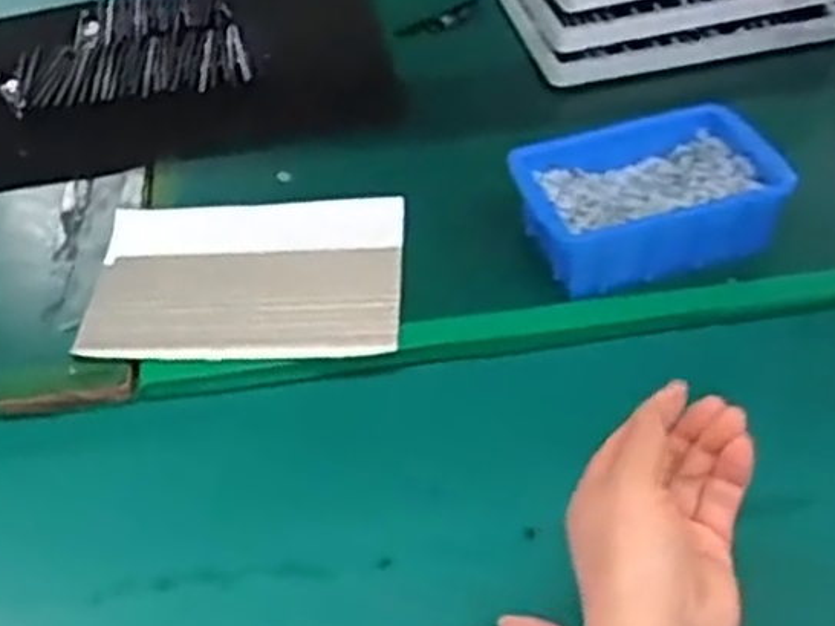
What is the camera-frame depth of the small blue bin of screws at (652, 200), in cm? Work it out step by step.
Edge pixels: (526, 234), (792, 167)
Real span across the line of sight ≈ 17.0 cm
Span in pixels = √((792 − 526)² + (234 − 167)²) = 274 px
Focal length ≈ 1120 px
Distance = focal length × real span ÷ span in pixels = 1120 × 17.0 ÷ 274 = 69.5 cm
